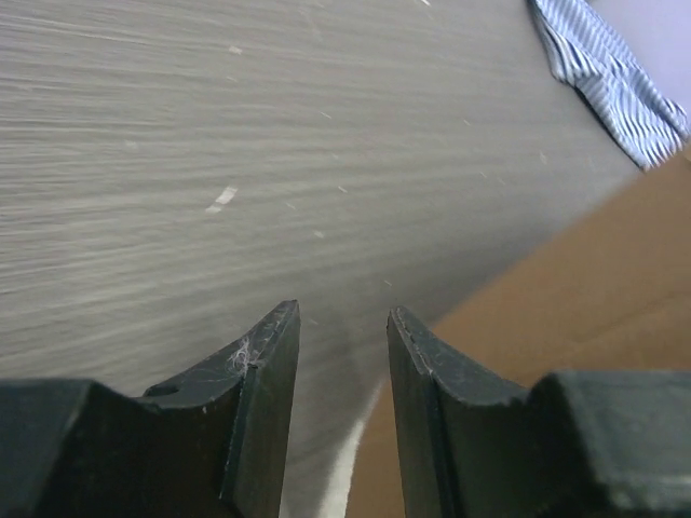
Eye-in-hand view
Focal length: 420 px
how far is point column 477, row 205 from point column 321, row 89 in real life
No need to be exact.
=> 6in
Please report the distance between the lens and point column 253, row 101. No need to be exact.
=> 11in
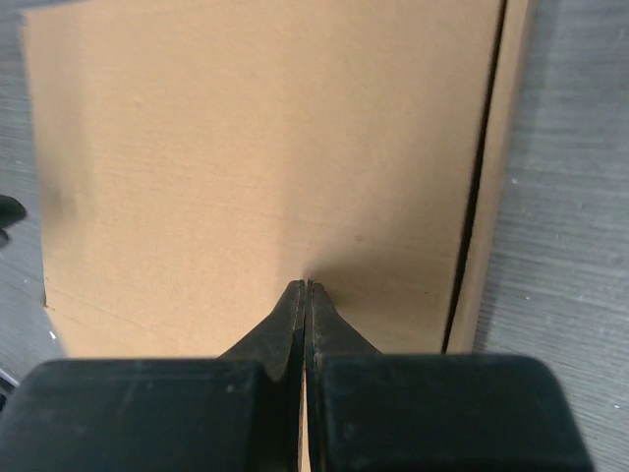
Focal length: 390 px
how far is point column 332, row 19 from point column 168, row 269 in real life
No need to be exact.
=> 6in
Please report the distance between the lens and point column 332, row 19. No need to be exact.
=> 6in
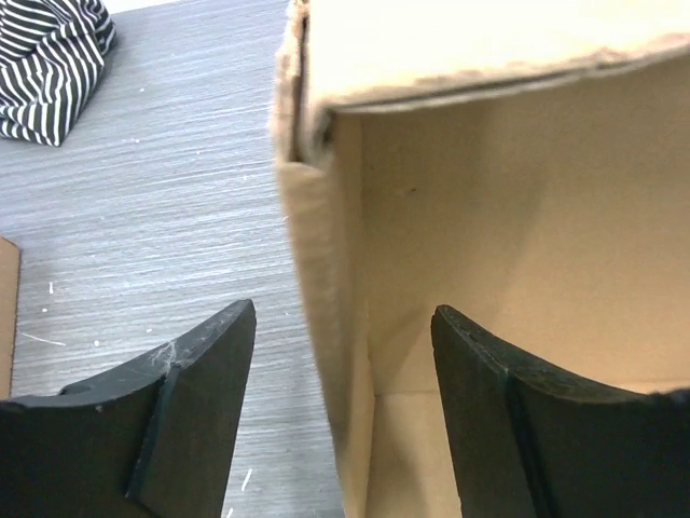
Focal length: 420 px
how far is point column 86, row 173 from point column 120, row 123 in real life
No need to be exact.
=> 2in
Please report the distance between the lens and point column 438, row 263. No need to be exact.
=> 7in
